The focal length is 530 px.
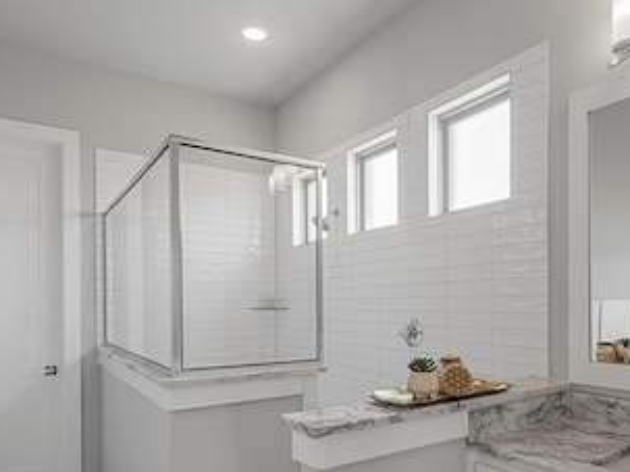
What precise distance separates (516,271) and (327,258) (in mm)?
1585

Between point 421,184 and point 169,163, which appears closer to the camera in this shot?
point 169,163

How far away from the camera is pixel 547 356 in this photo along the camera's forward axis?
194cm

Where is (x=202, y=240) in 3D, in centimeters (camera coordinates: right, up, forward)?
(-45, -3, 232)

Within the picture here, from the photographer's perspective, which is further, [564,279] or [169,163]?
[169,163]

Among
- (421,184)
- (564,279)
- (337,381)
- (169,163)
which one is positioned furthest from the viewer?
(337,381)

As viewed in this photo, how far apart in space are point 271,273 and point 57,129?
1.98 m

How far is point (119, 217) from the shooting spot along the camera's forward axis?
10.8 ft

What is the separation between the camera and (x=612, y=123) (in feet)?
5.82

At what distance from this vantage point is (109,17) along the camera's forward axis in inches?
126

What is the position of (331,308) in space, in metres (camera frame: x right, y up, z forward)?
(0.13, -0.48, 3.45)

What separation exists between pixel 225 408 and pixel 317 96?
2354mm

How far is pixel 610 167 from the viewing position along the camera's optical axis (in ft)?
5.82

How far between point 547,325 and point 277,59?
7.91 feet

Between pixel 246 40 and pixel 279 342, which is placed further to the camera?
pixel 246 40

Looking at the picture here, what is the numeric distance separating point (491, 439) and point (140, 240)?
1914mm

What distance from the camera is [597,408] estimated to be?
171 centimetres

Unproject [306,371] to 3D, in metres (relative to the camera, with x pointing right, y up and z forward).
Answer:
(-0.02, -0.58, 2.23)

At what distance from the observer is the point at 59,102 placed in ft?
12.1

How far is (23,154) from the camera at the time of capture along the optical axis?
3.67 m

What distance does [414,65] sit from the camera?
281 cm

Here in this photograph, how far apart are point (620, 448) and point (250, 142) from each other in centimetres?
342

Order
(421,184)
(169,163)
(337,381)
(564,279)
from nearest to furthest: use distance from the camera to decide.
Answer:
(564,279) → (169,163) → (421,184) → (337,381)
